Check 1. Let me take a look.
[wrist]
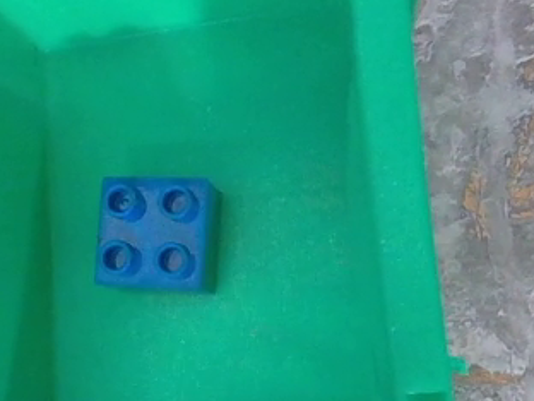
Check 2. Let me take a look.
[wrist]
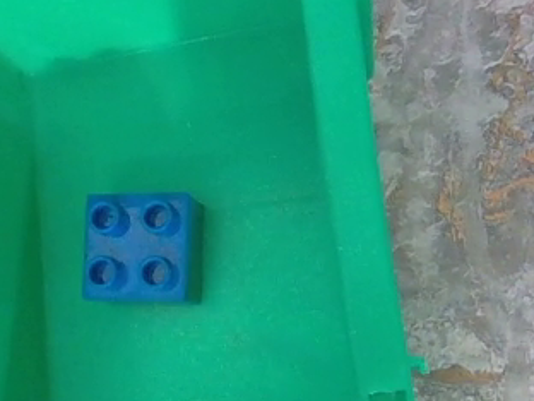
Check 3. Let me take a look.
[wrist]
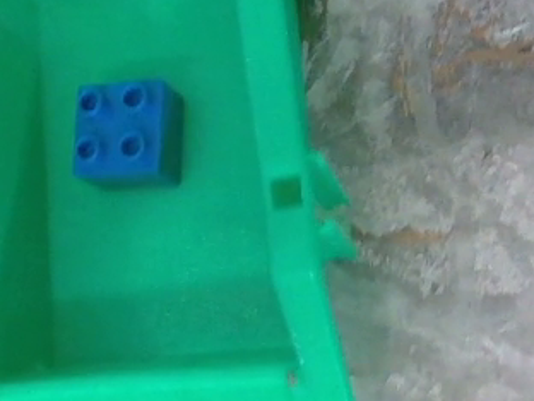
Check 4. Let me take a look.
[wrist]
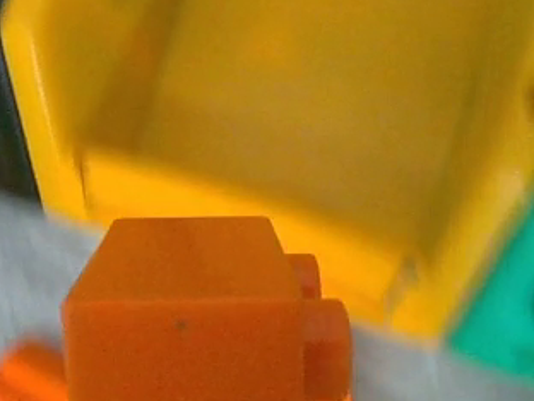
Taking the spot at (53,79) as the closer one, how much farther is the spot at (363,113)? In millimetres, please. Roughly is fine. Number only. 53
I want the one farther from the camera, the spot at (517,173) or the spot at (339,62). spot at (339,62)
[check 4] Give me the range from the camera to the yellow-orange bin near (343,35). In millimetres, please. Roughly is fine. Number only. 221
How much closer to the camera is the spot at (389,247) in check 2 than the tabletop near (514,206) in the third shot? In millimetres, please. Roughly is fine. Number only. 79
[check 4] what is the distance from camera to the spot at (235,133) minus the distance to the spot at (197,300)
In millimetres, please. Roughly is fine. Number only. 166
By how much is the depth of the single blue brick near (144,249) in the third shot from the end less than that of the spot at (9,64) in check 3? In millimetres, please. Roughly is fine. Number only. 45
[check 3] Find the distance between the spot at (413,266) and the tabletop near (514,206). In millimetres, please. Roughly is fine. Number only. 33
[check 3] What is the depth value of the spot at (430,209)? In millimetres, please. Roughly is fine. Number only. 210
